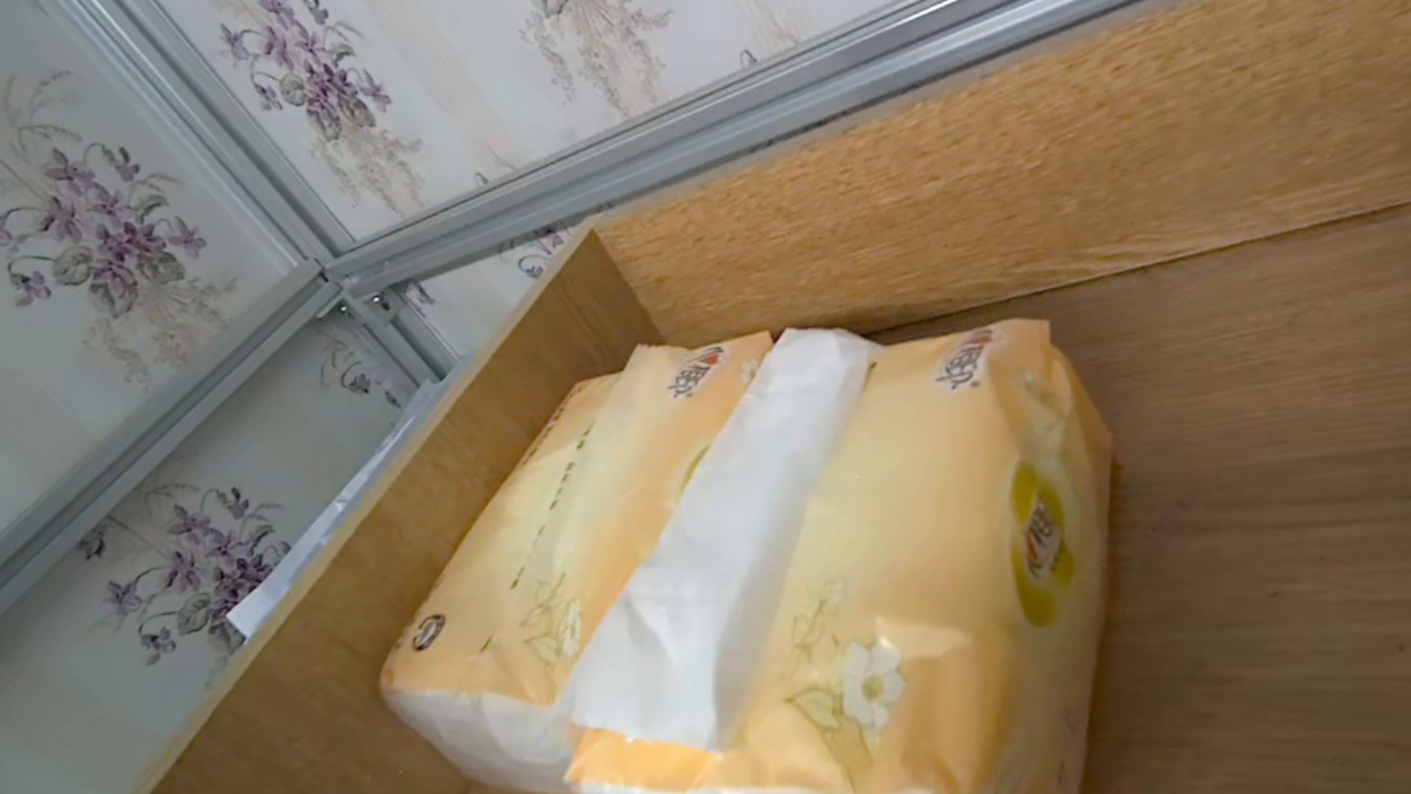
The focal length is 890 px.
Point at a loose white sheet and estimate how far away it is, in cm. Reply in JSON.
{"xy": [742, 542], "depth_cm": 19.3}
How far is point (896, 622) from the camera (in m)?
0.167
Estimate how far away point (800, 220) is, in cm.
33.2
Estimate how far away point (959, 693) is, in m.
0.157
